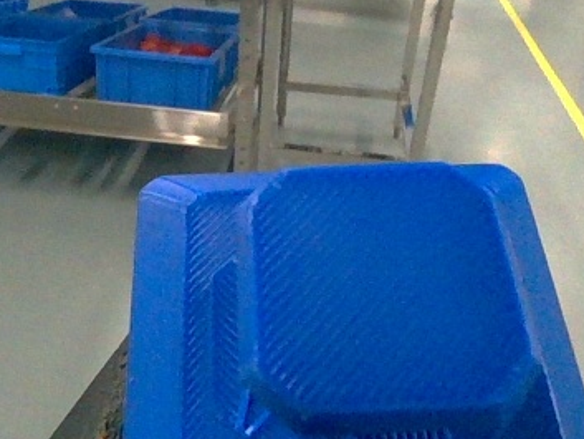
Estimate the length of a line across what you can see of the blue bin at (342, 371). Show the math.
Real size ≈ 4.8 cm
Endpoints: (128, 371), (578, 371)
Size in the image = 578 − 128 = 450 px
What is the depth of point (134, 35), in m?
2.191
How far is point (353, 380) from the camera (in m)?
0.060
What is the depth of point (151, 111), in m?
1.905
